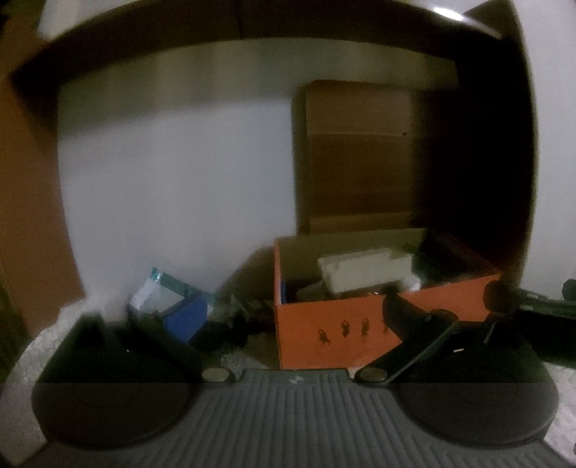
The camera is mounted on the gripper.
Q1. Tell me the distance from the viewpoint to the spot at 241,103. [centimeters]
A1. Approximately 30 centimeters.

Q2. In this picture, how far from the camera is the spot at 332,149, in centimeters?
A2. Approximately 33 centimeters.

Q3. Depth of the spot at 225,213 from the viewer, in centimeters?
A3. Approximately 34 centimeters.

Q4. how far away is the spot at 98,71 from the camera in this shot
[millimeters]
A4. Approximately 243 millimeters.

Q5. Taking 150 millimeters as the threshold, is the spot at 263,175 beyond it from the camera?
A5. Yes.

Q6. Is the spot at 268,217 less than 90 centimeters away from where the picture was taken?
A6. Yes.

